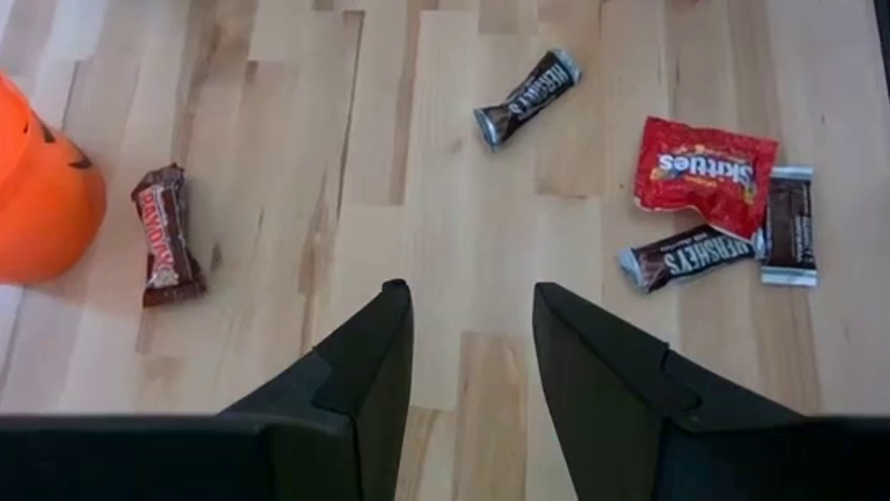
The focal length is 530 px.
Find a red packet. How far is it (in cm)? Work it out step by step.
Position in the image: (706, 165)
Edge pixels: (638, 166), (768, 192)
Size in pixels = √((768 − 638)² + (192 − 166)²) = 133 px
Physical size ≈ 8.0 cm
Depth = focal length × physical size ÷ size in pixels = 530 × 8.0 ÷ 133 = 31.9 cm
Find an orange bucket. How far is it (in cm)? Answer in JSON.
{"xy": [2, 206], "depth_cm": 28.5}
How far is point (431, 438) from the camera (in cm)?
32.1
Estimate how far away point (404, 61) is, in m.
0.391
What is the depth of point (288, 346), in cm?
34.5
